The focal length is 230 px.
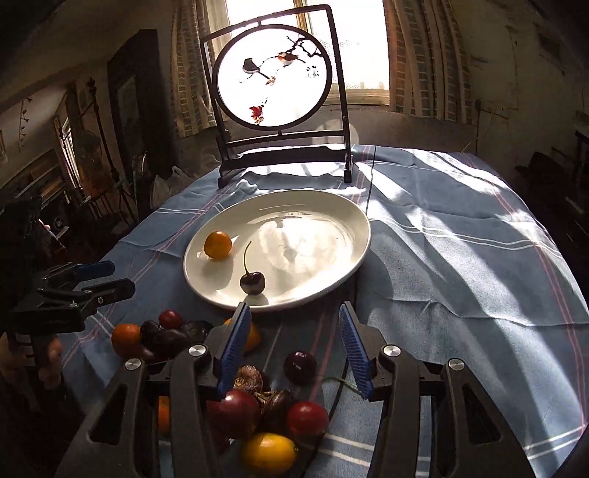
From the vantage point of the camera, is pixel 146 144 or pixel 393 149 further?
pixel 146 144

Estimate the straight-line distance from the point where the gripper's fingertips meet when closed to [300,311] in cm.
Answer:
10.9

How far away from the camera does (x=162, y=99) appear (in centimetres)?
118.2

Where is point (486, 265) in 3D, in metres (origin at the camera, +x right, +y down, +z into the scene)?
(0.261, 0.020, 0.230)

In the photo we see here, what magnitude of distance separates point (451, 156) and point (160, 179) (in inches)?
58.81

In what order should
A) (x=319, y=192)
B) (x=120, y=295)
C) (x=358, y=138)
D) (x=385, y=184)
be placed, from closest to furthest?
(x=120, y=295) < (x=319, y=192) < (x=385, y=184) < (x=358, y=138)

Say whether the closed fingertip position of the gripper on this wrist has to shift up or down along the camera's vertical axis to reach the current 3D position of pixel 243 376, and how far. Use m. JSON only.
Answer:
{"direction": "down", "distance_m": 0.068}

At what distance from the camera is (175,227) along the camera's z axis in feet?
1.429

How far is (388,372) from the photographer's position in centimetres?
6.8

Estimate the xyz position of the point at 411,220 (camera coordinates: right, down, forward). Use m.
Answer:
(0.191, -0.049, 0.338)

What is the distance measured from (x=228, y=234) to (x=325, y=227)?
0.156 m

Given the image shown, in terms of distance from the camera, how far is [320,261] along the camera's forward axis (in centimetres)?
28.3

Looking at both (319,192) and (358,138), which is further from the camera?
(358,138)

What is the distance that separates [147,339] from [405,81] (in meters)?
1.206

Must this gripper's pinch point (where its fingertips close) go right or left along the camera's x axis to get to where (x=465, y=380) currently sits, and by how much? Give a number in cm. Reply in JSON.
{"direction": "right", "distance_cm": 5.8}

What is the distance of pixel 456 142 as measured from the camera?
837 millimetres

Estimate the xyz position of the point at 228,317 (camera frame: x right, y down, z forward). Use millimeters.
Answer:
(-76, 75, 237)

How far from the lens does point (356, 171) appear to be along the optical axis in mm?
532

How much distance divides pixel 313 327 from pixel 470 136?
1235 millimetres

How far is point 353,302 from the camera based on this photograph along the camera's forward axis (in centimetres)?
22.7

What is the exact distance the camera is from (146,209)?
1.568 meters

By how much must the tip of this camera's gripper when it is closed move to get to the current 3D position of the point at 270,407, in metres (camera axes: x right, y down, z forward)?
(-0.020, 0.075, 0.003)

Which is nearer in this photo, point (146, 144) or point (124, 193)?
point (146, 144)

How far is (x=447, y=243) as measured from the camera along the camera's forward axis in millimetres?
279

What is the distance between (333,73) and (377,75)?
74.4 cm

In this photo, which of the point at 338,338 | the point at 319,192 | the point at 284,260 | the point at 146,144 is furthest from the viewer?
the point at 146,144

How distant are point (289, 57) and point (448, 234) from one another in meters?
0.518
